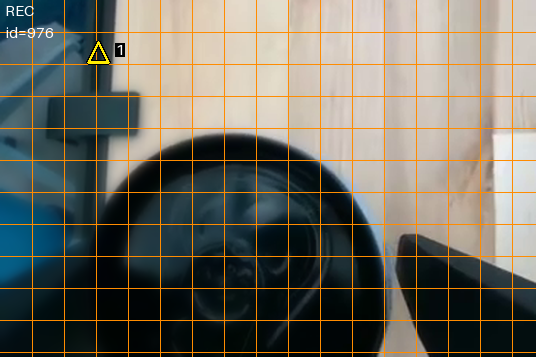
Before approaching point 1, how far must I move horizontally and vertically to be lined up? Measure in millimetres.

Aiming the tool tip at point 1 without moving forward requires 80 millimeters left and 23 millimeters up.

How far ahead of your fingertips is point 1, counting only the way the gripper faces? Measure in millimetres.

The forward offset of point 1 from the gripper's fingertips along the approach axis is 194 millimeters.

